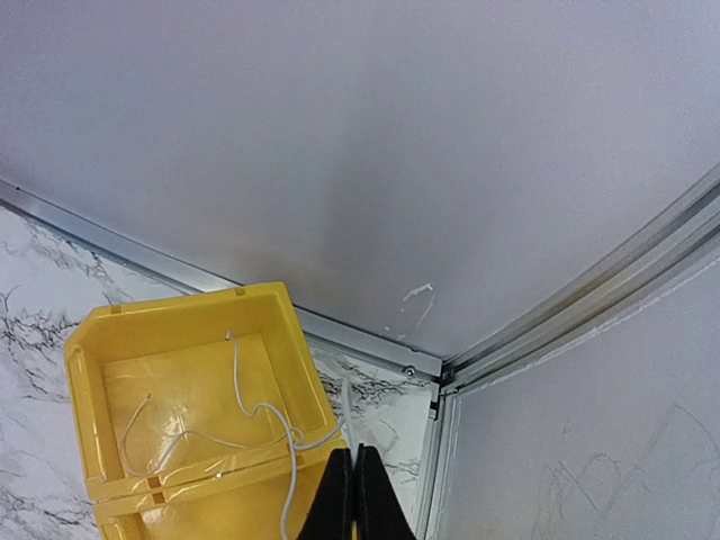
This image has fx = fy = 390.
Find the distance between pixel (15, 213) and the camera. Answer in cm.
29.5
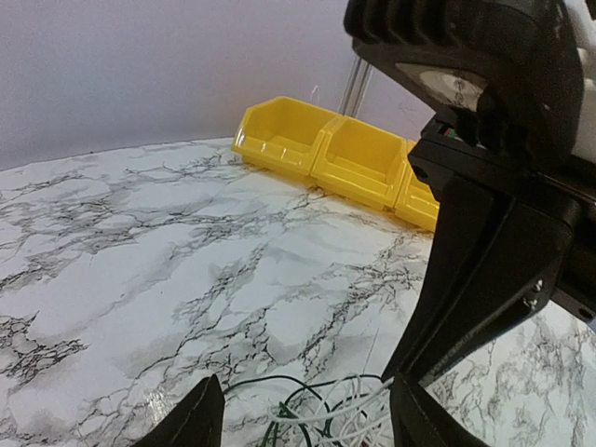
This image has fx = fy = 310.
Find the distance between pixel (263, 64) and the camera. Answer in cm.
51.3
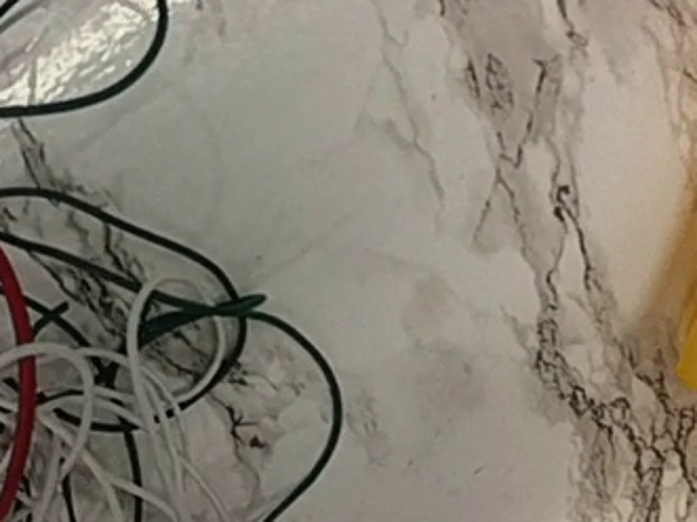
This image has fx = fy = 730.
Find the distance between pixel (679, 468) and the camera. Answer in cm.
22.5
